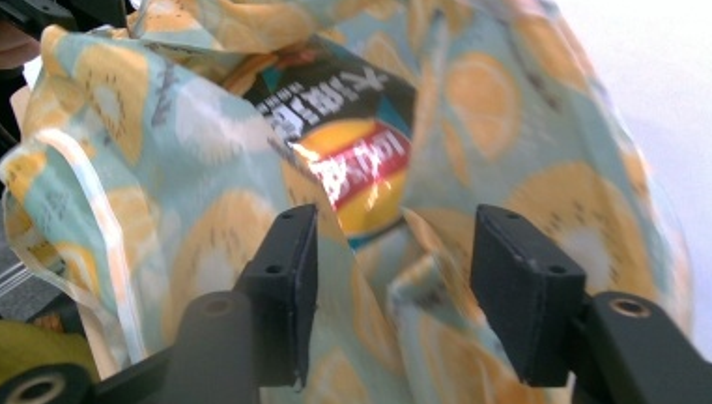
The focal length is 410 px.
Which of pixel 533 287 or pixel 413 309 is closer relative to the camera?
pixel 533 287

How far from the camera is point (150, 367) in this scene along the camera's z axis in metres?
0.063

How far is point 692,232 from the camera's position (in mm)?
190

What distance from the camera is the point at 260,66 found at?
22.2 centimetres

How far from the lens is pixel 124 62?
0.565 feet

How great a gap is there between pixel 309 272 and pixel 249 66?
0.174 metres

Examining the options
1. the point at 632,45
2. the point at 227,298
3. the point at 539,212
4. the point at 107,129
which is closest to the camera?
the point at 227,298

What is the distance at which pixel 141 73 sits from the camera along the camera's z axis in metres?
0.169

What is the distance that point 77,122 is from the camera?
0.607 feet

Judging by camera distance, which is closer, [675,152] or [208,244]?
[208,244]

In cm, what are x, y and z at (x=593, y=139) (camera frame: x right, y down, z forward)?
(7.3, -1.9, 12.3)

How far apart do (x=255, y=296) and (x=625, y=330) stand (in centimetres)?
5.9

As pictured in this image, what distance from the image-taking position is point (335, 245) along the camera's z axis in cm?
13.1

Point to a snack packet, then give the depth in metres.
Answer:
(342,143), 0.174 metres

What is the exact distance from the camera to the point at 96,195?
16.1 cm

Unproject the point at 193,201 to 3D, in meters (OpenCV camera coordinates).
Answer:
(-0.061, 0.000, 0.154)

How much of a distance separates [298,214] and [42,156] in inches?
5.79

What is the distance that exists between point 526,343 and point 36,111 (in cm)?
23.1
